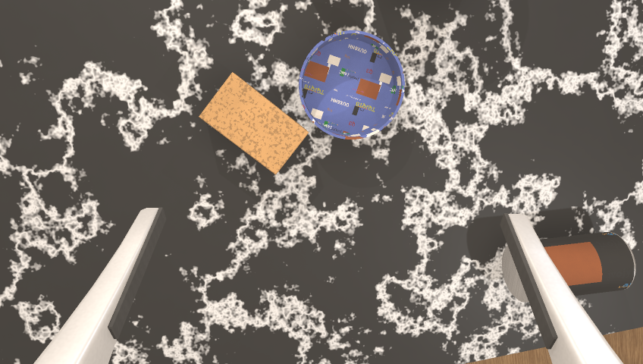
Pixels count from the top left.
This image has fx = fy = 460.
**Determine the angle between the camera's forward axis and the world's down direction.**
11°

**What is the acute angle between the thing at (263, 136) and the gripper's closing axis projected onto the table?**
38°

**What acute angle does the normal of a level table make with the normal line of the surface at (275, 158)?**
0°

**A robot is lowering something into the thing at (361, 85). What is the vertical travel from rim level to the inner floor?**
0.027m

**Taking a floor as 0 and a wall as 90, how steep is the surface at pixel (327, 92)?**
0°

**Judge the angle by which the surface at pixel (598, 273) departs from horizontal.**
4°

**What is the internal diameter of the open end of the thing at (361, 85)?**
0.102m

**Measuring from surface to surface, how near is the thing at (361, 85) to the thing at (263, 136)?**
0.010m

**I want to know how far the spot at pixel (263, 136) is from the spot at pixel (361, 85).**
0.120m

